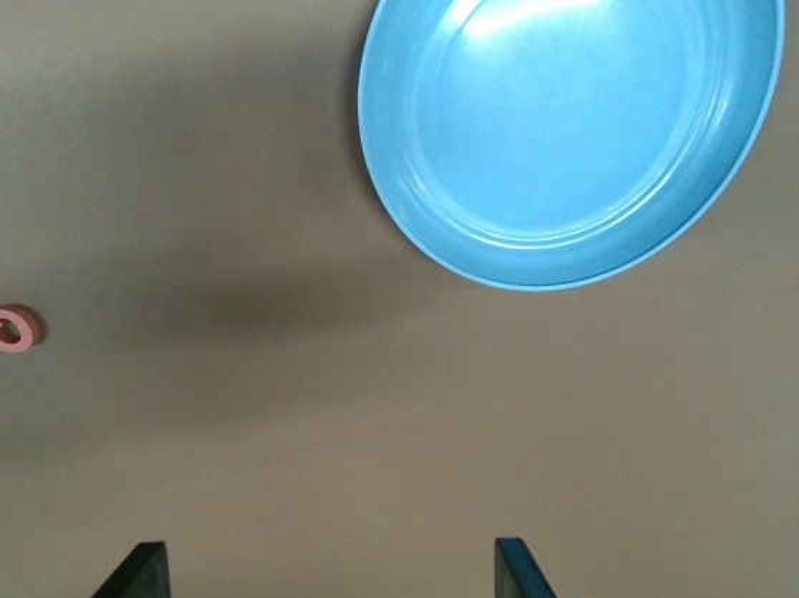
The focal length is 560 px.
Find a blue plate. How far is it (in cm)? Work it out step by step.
Location: (546, 139)
Edges: (362, 145), (751, 145)
Span in the image = 751 - 362 = 389 px
Actual span: about 19.2 cm
Depth = focal length * actual span / span in the image = 560 * 19.2 / 389 = 27.6 cm
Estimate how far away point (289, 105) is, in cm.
28.9
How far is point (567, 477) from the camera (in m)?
0.42
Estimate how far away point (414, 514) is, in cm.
44.3
